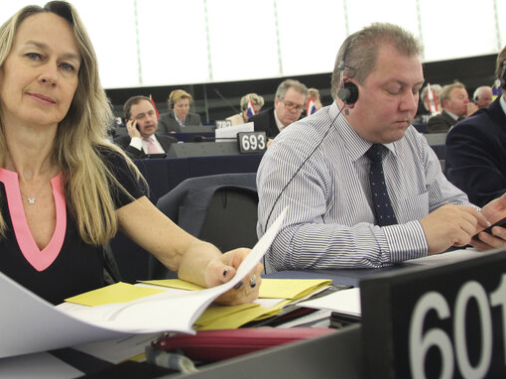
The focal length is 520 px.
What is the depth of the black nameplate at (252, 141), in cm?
346.7
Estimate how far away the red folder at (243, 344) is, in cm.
50.1
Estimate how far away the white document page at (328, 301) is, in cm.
73.9
